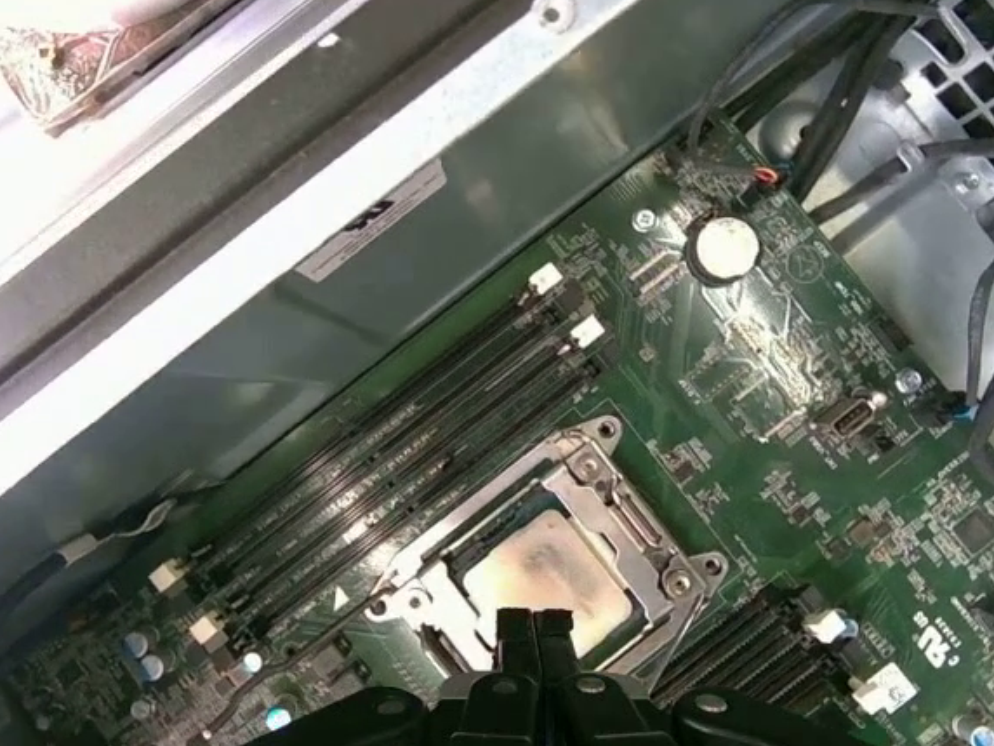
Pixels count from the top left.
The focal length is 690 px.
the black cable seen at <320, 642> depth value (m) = 0.223
